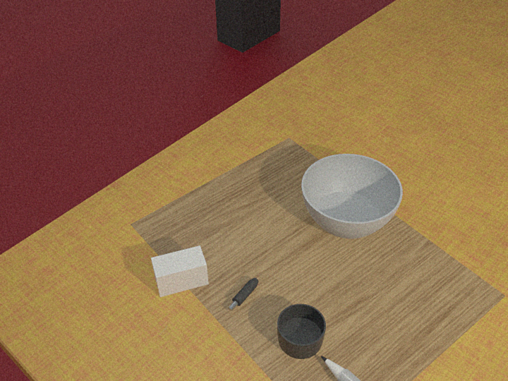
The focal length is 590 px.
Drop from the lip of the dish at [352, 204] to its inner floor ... 4.5 cm
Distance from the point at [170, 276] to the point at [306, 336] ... 15.2 cm
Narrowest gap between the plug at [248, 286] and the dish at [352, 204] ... 9.7 cm
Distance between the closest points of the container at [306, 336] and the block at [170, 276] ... 9.4 cm
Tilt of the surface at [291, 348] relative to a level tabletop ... 88°
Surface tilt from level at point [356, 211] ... 0°
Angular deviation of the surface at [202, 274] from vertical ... 0°
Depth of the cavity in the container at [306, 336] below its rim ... 2.1 cm
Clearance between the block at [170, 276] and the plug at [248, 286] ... 3.6 cm
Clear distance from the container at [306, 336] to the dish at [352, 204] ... 10.3 cm
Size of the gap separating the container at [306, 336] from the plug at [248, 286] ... 4.8 cm
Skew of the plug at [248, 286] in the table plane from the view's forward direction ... 37°
